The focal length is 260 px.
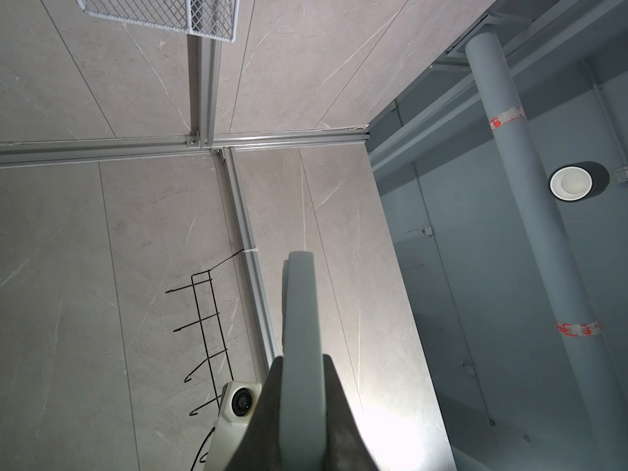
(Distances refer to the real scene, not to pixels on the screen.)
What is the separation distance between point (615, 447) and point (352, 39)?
215.3 cm

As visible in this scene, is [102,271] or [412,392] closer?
[102,271]

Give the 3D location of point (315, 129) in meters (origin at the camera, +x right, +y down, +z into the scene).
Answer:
(0.004, -0.302, 0.790)

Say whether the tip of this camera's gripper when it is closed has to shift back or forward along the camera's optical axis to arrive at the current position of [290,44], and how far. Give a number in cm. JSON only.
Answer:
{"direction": "forward", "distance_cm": 35.6}

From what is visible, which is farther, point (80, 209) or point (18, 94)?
point (80, 209)

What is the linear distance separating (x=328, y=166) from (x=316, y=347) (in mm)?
789

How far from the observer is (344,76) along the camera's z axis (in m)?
0.58

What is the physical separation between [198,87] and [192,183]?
246mm

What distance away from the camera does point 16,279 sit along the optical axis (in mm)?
495

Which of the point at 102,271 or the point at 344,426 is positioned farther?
the point at 102,271

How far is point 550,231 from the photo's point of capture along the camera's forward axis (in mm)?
1474

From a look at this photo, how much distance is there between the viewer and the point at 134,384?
0.55m

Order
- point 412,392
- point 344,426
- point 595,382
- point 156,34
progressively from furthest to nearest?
point 595,382 > point 412,392 > point 156,34 > point 344,426

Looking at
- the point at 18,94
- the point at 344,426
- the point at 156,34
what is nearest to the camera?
the point at 344,426

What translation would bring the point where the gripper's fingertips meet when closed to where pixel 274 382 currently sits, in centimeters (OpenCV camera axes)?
(-0.7, -0.7, -1.9)

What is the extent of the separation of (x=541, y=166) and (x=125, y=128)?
6.348 ft

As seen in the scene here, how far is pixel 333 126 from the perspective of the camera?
808mm

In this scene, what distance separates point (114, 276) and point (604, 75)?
2.86 metres

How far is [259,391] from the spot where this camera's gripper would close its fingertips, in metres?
0.20

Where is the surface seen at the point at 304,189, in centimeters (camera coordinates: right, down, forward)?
(-3.0, -13.0, 78.0)

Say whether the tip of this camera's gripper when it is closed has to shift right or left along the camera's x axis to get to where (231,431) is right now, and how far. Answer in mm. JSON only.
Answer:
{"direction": "left", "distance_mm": 71}

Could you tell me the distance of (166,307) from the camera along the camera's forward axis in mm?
590

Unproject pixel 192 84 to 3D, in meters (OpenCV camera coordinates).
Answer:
(-0.232, -0.269, 0.481)

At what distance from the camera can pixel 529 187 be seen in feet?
4.95

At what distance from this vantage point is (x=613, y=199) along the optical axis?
185.7cm

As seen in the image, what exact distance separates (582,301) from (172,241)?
193.8 centimetres

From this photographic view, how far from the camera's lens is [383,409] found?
0.76 meters
